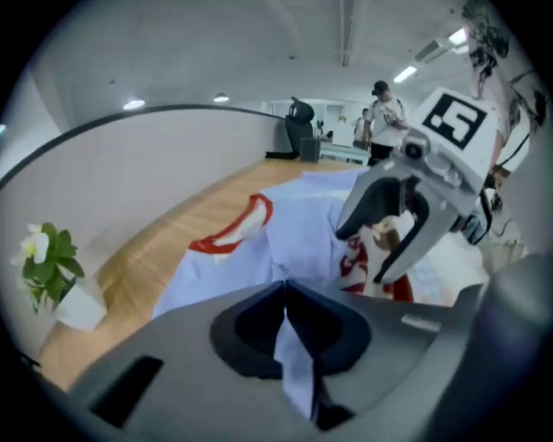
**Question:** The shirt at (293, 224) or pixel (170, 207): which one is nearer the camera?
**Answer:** the shirt at (293, 224)

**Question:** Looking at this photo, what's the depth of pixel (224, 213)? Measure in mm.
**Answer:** 262 mm

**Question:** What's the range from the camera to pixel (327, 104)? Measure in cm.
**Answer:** 386.0 cm

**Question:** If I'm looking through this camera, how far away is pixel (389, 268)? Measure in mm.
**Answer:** 90 mm

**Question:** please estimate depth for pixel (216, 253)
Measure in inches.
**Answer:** 6.6 in

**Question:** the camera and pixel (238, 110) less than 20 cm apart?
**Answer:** nope

